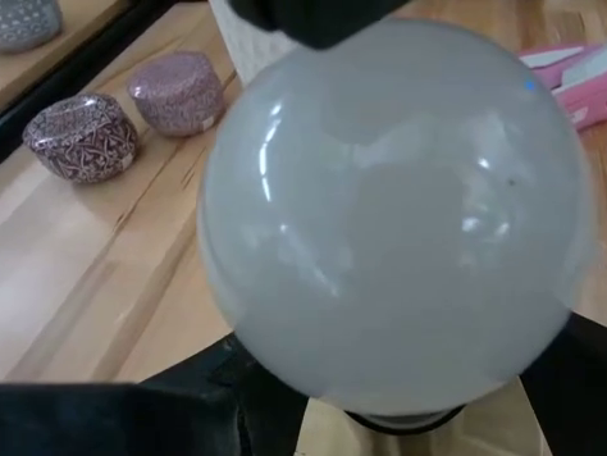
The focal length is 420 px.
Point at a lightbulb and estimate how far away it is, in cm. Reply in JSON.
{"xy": [391, 204], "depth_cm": 5.7}
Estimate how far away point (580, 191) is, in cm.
6.4
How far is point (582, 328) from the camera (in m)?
0.080
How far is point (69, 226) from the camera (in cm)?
26.2
